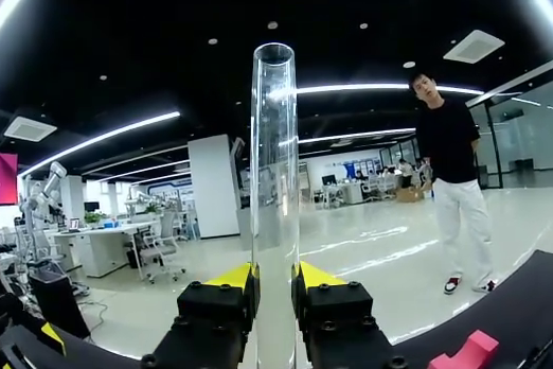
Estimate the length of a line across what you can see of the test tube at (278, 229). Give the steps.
Real size ≈ 2.2 cm
Edges: (251, 229), (298, 229)
Size in the image = 298 − 251 = 47 px
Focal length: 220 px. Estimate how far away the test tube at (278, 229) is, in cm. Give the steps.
Distance from the camera = focal length × real size ÷ size in the image = 220 × 2.2 ÷ 47 = 10.3 cm
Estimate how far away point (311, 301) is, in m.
0.08
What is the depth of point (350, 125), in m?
5.29
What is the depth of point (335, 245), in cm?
312.9
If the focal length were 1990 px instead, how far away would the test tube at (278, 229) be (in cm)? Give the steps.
Distance from the camera = focal length × real size ÷ size in the image = 1990 × 2.2 ÷ 47 = 93.1 cm
